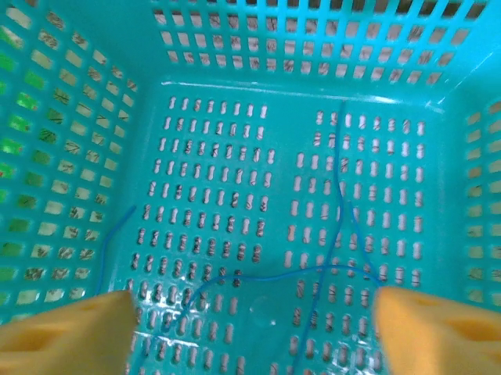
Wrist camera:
How far is the teal basket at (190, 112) from where the fingertips are?
=> 143 millimeters
